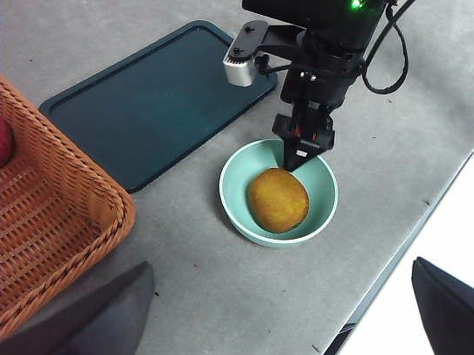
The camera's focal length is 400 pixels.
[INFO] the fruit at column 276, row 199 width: 2.4 inches
